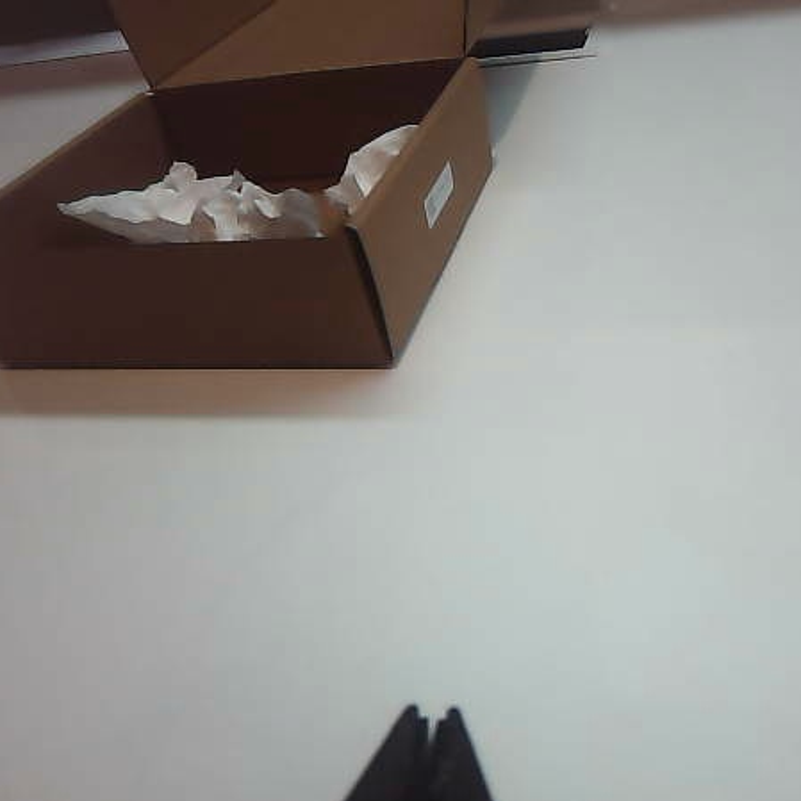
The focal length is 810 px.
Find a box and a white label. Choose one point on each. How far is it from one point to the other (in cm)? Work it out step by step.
Box: at (268, 88), depth ≈ 45.6 cm
White label: at (437, 197), depth ≈ 37.3 cm
Gap in the image plane ≈ 13.2 cm
Depth gap = 45.6 − 37.3 = 8.3 cm
Total distance = √(gap in the image plane² + depth gap²) = √(13.2² + 8.3²) = 15.6 cm
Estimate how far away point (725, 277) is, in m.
0.341
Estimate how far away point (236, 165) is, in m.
0.491
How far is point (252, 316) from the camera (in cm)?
32.6
